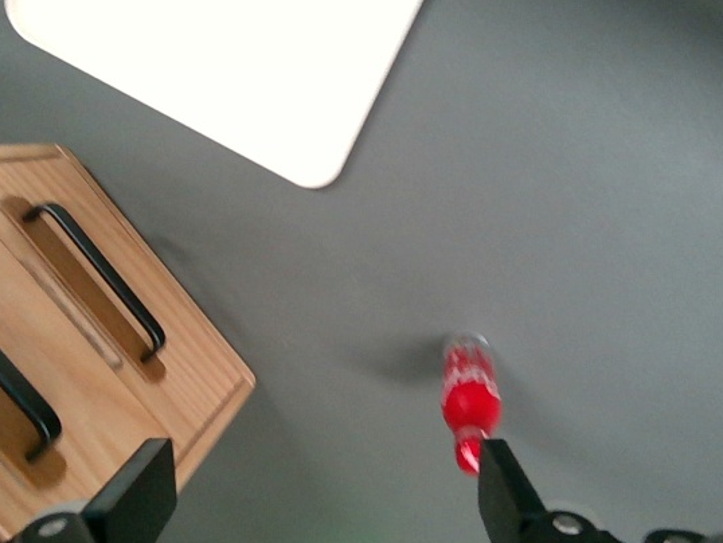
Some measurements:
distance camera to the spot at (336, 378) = 60.2 cm
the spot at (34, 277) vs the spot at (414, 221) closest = the spot at (34, 277)
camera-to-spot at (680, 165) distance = 48.5 cm
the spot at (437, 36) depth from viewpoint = 48.3 cm
